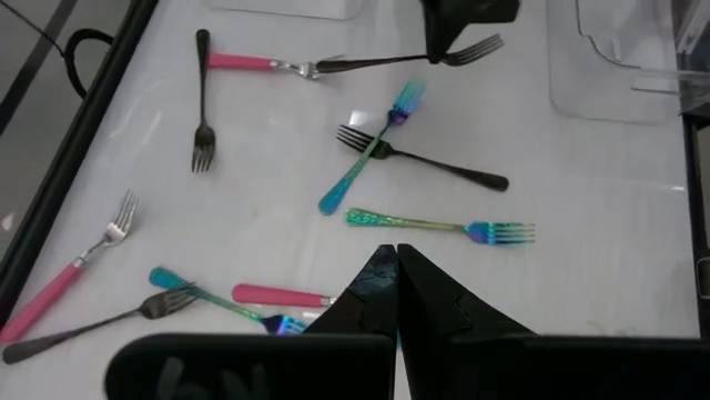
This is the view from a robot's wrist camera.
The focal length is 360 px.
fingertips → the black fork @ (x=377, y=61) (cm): 42.1
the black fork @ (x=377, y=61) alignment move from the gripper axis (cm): 1.5 right / 7.0 up
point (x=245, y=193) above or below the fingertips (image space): above
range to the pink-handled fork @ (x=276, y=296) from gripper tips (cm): 29.7
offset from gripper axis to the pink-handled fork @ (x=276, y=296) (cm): 9.7 left / 16.6 down
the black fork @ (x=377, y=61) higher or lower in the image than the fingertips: higher
